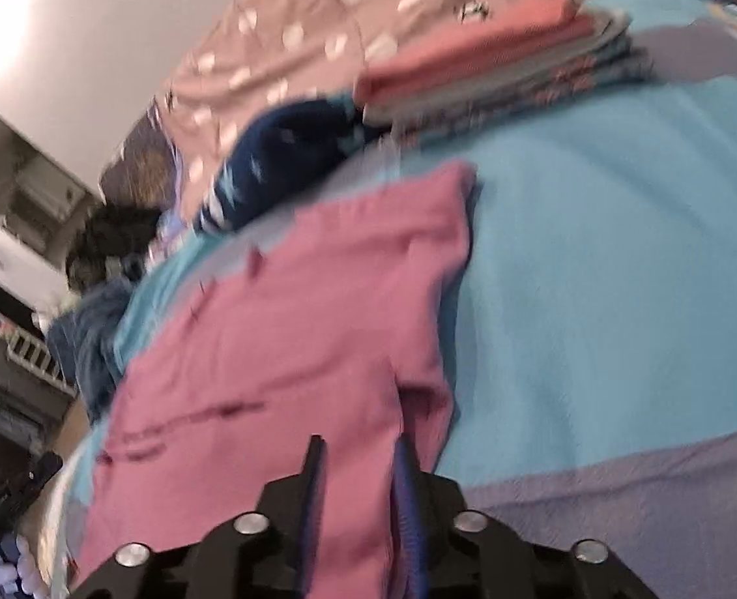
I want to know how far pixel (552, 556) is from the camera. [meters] Roughly 0.061 meters
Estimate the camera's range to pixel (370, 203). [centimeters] Roughly 28.4 centimeters
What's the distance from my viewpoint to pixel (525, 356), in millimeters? Roughly 150 millimeters
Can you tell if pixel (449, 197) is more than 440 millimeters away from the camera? Nope
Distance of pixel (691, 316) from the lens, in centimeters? Roughly 11.4 centimeters
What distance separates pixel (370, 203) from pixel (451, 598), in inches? Roughly 10.2 inches
